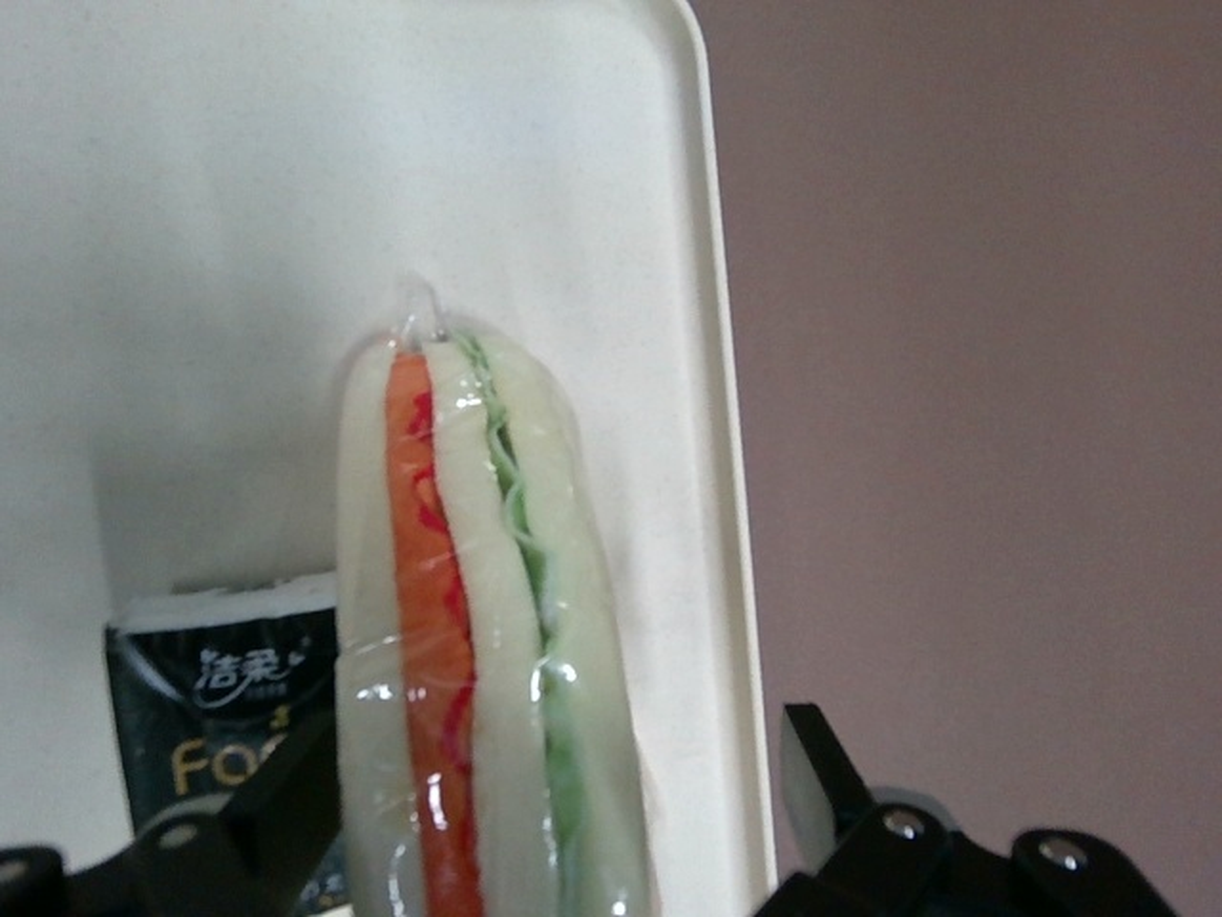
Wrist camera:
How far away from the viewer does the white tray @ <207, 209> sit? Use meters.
0.177 meters.
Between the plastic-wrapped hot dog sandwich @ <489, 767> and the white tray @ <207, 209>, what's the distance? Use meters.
0.147 meters.
